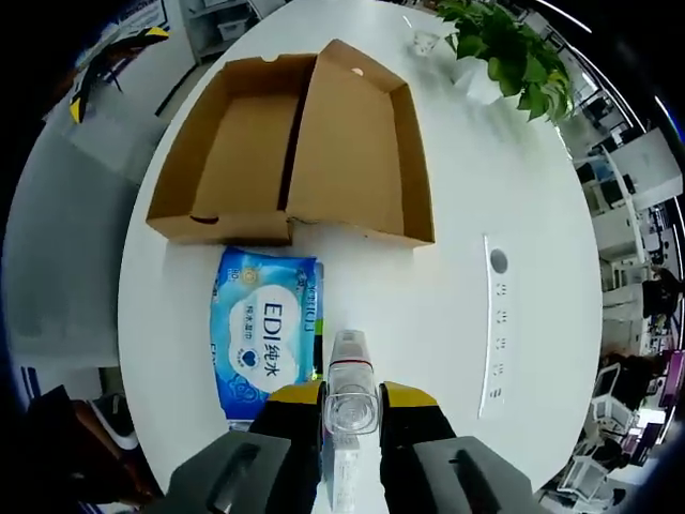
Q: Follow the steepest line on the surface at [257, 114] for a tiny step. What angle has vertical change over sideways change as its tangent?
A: 0 deg
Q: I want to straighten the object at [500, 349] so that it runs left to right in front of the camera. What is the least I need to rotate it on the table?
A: 89 deg
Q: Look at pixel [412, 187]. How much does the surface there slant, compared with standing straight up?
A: 30 deg
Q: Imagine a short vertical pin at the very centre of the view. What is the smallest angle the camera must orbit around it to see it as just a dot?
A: 14 deg
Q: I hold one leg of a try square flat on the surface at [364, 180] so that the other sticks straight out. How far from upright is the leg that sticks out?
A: 33 deg
